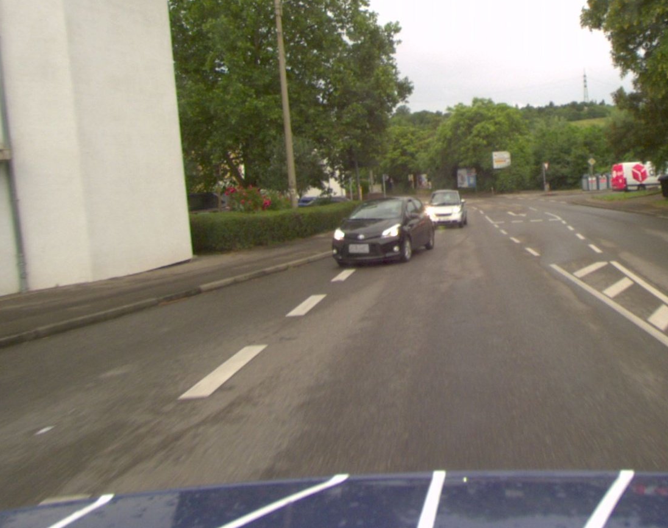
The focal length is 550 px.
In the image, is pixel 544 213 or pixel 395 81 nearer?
pixel 544 213

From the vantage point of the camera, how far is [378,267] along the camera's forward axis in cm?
1270

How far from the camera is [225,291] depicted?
37.5 feet

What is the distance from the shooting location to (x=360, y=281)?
11.1 meters

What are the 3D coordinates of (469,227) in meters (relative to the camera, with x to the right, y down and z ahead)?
(5.71, -1.48, 22.29)

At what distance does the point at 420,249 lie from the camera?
13.5 metres

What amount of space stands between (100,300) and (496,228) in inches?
559

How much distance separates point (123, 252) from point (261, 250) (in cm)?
523

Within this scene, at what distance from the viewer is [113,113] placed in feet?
41.8

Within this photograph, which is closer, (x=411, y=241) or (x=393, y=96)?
(x=411, y=241)

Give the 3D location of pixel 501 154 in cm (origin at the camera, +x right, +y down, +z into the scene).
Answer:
(1893, -1206, 5851)

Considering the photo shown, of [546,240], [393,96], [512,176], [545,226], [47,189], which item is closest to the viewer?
[47,189]

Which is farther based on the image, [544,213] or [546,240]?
[544,213]

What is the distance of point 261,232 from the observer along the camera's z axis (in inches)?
693

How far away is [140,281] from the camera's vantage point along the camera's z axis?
1289 centimetres

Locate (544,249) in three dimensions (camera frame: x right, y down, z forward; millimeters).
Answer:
(5377, -319, 13319)

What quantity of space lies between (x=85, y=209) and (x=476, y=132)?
171 ft

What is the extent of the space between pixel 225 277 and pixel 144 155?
354cm

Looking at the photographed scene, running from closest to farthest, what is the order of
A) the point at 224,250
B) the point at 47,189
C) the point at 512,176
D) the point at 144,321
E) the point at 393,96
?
the point at 144,321 → the point at 47,189 → the point at 224,250 → the point at 393,96 → the point at 512,176

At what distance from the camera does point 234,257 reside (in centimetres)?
1657

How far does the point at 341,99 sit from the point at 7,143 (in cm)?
1745

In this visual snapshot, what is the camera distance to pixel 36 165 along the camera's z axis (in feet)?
38.1

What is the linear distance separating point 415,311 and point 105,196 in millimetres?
7795
